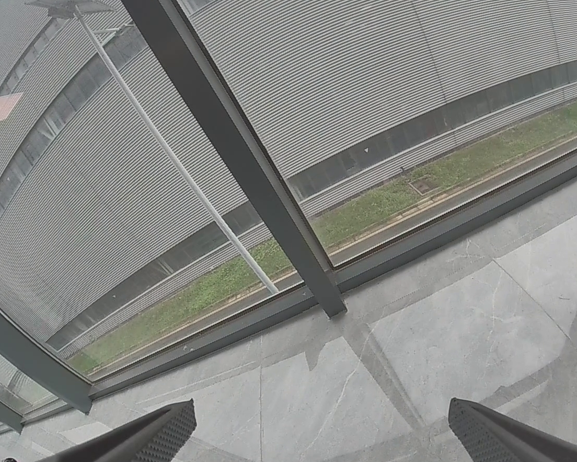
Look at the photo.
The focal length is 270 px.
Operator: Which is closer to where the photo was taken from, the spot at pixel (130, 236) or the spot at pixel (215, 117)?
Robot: spot at pixel (215, 117)
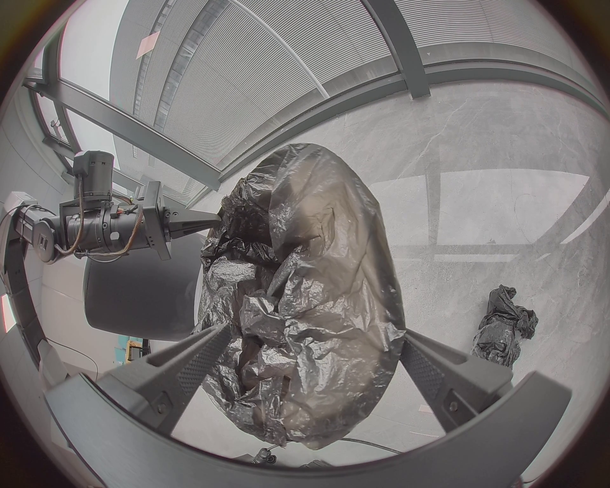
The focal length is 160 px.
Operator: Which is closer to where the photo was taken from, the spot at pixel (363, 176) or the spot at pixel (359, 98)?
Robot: spot at pixel (363, 176)
